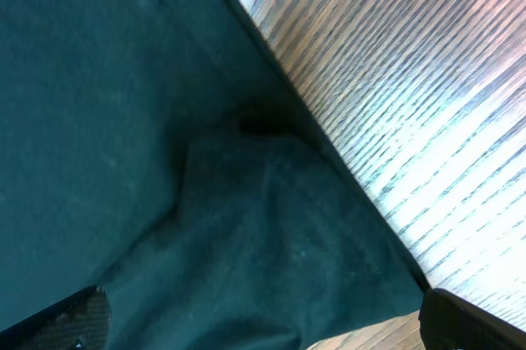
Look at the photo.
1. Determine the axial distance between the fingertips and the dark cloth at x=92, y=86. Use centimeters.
6.7
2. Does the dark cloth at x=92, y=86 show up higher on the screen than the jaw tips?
yes
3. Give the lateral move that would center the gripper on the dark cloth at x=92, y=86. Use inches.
left: 2.8
